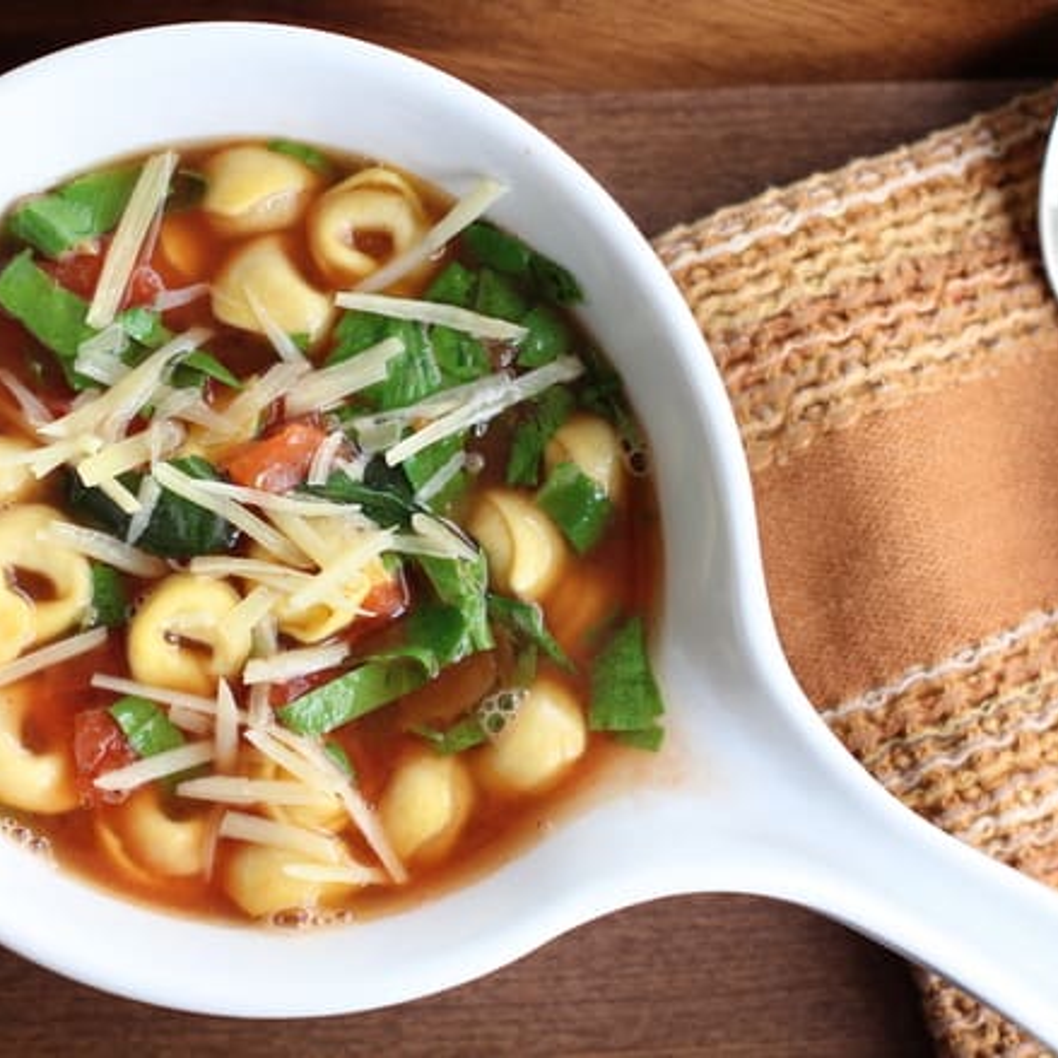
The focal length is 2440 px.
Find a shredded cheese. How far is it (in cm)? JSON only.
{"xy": [485, 406], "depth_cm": 36.7}
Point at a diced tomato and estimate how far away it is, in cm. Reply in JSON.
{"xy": [278, 456], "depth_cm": 36.3}
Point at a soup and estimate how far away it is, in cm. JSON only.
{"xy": [263, 531], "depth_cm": 36.0}
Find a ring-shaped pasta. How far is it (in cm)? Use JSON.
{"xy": [1, 591], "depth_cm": 36.7}
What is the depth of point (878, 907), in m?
0.33
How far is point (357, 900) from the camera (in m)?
0.37
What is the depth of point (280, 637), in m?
0.37
